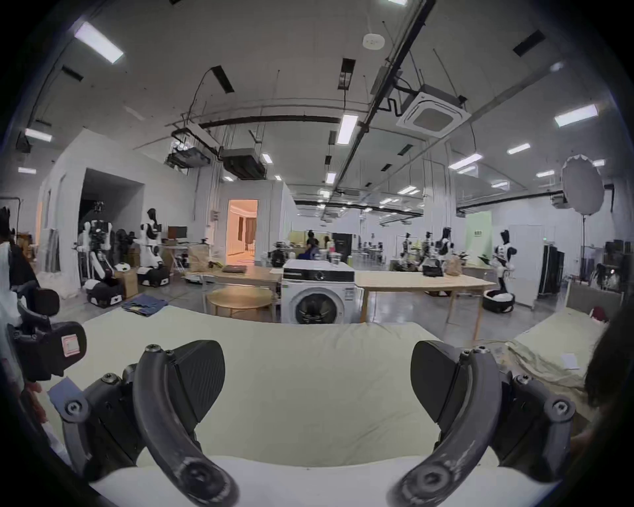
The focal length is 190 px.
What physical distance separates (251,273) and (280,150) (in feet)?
24.68

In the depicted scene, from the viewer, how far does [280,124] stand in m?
5.57

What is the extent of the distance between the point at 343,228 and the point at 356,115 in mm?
5556

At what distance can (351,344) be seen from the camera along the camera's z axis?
842mm

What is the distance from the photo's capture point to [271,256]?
2.85 meters

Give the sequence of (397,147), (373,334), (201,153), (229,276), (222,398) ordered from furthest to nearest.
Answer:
(397,147) → (201,153) → (229,276) → (373,334) → (222,398)

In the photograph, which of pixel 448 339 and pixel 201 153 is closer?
pixel 448 339

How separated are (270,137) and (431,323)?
7744 millimetres

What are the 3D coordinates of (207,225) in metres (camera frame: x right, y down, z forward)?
(-3.591, -0.913, 5.467)

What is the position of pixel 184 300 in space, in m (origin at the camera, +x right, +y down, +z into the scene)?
(-2.109, 0.748, 2.436)

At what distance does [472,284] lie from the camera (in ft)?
4.94

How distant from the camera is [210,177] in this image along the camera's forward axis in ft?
17.27

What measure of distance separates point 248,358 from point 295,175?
28.611 feet

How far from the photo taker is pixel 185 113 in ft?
10.33

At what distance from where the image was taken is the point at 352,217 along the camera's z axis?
809.9 cm

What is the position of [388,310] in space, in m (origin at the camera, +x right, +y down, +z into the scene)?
(1.213, 0.970, 2.953)

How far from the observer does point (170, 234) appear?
4.14 m

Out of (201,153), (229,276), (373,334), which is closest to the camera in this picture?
(373,334)

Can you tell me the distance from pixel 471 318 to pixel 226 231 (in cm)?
708.3

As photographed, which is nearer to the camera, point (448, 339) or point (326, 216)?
point (448, 339)

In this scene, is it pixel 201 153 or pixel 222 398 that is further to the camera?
pixel 201 153

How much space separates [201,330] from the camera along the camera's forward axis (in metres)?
0.81

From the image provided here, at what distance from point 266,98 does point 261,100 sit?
143mm
